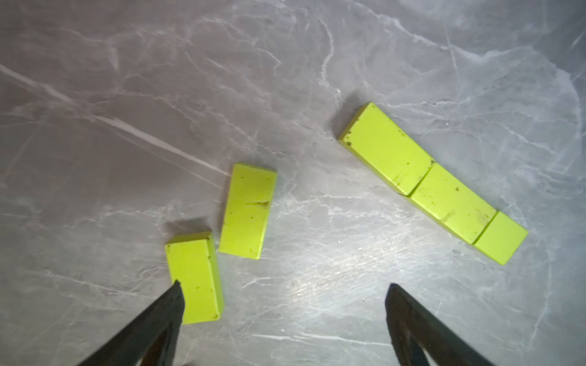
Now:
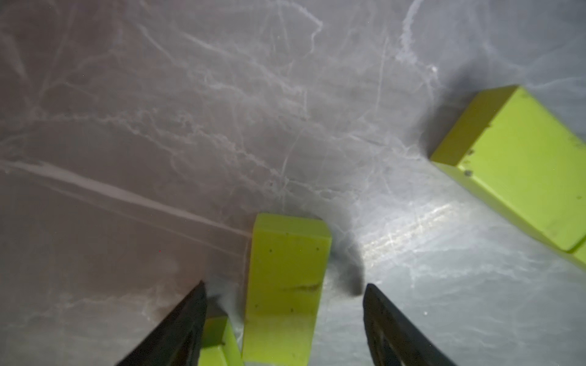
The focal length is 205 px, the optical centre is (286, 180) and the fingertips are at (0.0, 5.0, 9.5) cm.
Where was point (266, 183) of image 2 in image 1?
[244, 144]
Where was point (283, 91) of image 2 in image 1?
[257, 94]
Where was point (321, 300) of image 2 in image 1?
[269, 215]
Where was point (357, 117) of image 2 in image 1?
[297, 112]
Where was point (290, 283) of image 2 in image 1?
[251, 199]
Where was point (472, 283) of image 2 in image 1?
[367, 223]
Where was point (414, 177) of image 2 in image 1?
[329, 150]
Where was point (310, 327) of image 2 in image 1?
[261, 230]
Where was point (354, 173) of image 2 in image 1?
[295, 144]
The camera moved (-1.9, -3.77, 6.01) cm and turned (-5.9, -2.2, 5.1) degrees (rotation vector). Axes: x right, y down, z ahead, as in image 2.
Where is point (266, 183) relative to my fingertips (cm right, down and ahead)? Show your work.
Match in image 1: (244, 144)
Lens distortion: small, but non-square pixels can throw off triangulation
Depth by eye ≈ 8.6 cm
Right of the camera = (x − centre x) × depth ÷ focal length = (266 − 286) × 8.6 ÷ 205 = -0.8 cm
Down from the camera = (y − centre y) × depth ÷ focal length = (183 − 180) × 8.6 ÷ 205 = 0.1 cm
From the fingertips = (right, down, depth) − fingertips = (-0.8, 0.1, 8.6) − (0.0, 5.0, 9.5) = (-0.8, -4.9, -0.9) cm
Between the fingers? no
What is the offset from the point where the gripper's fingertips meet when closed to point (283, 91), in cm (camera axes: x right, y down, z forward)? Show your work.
Match in image 1: (257, 94)
Lens distortion: small
Without the rotation = (257, 94) rotated by (5.9, 2.2, -5.1) degrees = (255, 71)
Shift in x = 255 − 283 = -28 px
Pixels from centre = 255 − 286 = -31 px
Depth = (focal length × move right − pixels from centre × move ahead) ÷ shift = (205 × (-1.9) − (-31) × 6.01) ÷ (-28) = (-389.5 − (-186.31)) ÷ (-28) = -203.19 ÷ (-28) = 7.3 cm
Right of the camera ≈ -0.1 cm
Down from the camera ≈ -2.9 cm
From the fingertips = (right, down, depth) − fingertips = (-0.1, -2.9, 7.3) − (0.0, 5.0, 9.5) = (-0.1, -7.9, -2.2) cm
Between the fingers? no
